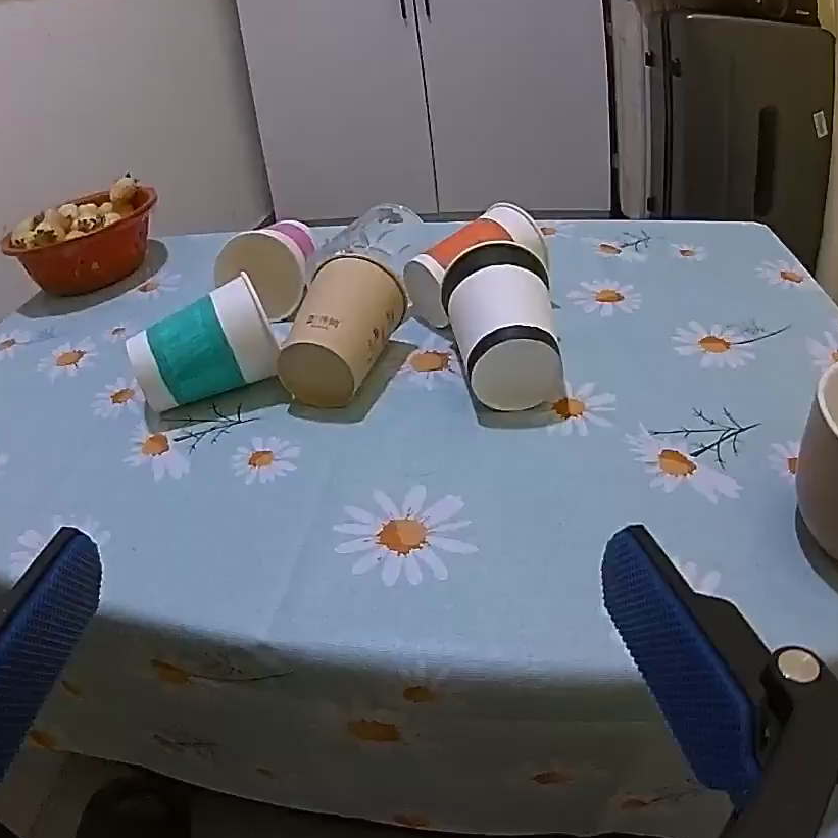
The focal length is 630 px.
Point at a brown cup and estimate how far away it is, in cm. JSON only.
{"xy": [340, 331], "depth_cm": 36.7}
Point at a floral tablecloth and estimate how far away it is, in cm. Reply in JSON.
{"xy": [406, 584], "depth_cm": 26.2}
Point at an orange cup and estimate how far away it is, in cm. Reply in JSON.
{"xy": [445, 261], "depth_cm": 42.6}
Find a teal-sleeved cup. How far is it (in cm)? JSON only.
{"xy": [207, 344], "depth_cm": 37.9}
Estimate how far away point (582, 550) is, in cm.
26.0
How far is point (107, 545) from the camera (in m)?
0.30
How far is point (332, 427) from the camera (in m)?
0.37
